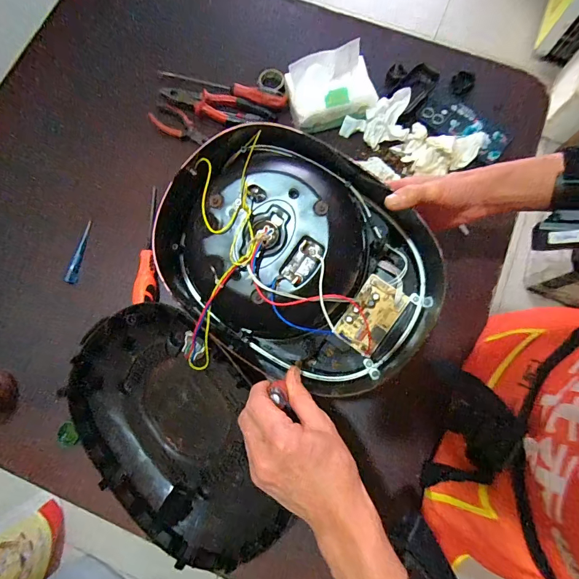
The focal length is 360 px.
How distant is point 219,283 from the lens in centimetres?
40.3

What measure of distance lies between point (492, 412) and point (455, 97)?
0.546 meters

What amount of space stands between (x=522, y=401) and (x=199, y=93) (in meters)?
0.674

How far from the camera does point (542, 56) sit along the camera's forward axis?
151.5 cm

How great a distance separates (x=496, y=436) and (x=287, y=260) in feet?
0.939

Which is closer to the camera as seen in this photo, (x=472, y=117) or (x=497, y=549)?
(x=497, y=549)

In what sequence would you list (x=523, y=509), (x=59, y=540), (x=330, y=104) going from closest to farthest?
(x=523, y=509), (x=330, y=104), (x=59, y=540)

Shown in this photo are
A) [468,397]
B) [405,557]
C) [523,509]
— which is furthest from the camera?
[468,397]

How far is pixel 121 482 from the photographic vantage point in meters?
0.510

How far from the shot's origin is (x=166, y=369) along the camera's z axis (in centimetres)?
51.7

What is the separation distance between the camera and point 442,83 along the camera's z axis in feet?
2.135

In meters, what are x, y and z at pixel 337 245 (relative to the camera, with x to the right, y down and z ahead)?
(0.065, -0.060, 0.494)

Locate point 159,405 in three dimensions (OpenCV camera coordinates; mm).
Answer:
(-189, 168, 527)

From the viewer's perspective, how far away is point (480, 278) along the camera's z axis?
0.591 meters

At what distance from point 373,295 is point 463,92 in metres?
0.450

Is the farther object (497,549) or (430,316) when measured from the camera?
(430,316)

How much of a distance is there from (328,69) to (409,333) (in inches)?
17.32

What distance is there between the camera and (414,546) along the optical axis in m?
0.318

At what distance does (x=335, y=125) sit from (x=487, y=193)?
320mm

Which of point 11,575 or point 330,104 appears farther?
point 11,575

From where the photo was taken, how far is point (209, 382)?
504mm

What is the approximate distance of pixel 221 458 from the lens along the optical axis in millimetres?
497

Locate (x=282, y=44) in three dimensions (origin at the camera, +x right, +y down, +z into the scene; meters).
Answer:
(-0.016, -0.564, 0.835)
